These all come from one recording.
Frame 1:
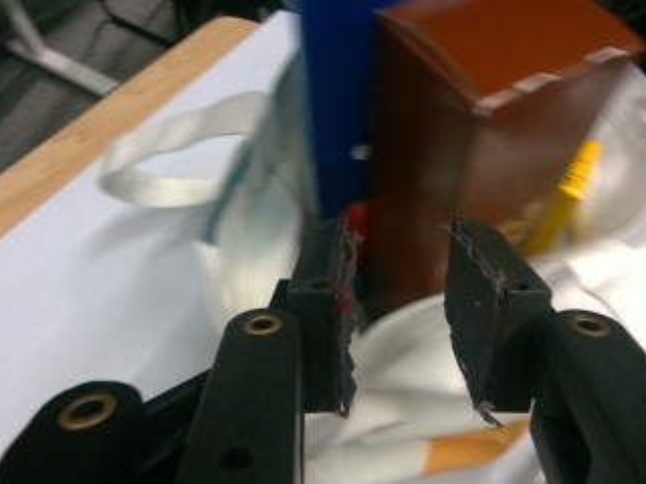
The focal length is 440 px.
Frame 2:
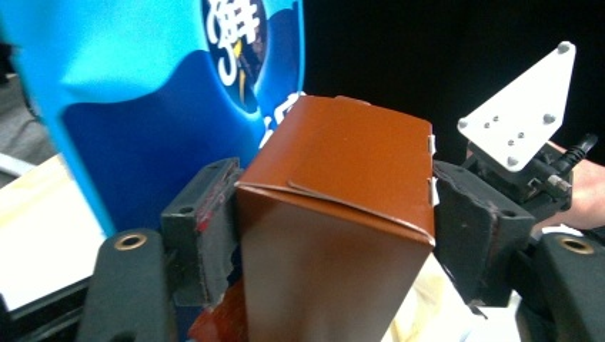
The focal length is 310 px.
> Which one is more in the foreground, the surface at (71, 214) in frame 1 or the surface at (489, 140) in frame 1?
surface at (489, 140) in frame 1
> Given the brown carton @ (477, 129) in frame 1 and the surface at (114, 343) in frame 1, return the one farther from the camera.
surface at (114, 343) in frame 1
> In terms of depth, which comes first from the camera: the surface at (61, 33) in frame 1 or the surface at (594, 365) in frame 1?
surface at (594, 365) in frame 1
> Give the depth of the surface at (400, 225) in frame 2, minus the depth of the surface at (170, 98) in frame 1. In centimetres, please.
-35.8
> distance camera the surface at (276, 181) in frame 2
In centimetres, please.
7.8
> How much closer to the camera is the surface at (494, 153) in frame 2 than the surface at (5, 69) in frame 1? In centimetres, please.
130.2
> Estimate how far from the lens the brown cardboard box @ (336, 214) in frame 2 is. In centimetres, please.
7.3
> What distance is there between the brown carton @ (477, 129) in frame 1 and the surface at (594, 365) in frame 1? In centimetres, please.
7.6
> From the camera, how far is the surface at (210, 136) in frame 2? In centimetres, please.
10.5
